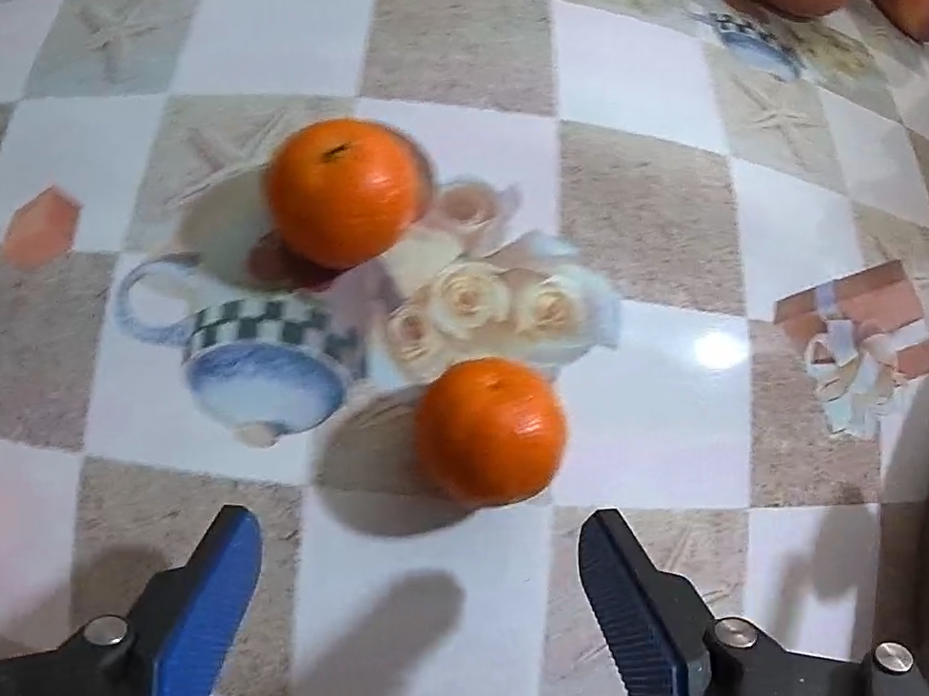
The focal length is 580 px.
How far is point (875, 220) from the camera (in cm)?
18.5
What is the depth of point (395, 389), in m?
0.157
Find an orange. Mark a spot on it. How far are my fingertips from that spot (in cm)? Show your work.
Where the fingertips would meet: at (413, 510), depth ≈ 13.1 cm
Orange: at (488, 430), depth ≈ 12.6 cm
Forward = object depth − fingertip depth = 12.6 − 13.1 = -0.5 cm
Right of the fingertips ≈ 1.6 cm
Down from the fingertips ≈ -1.9 cm
Total distance = √(forward² + right² + down²) = √((-0.5)² + 1.6² + (-1.9)²) = 2.5 cm
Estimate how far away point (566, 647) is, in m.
0.142
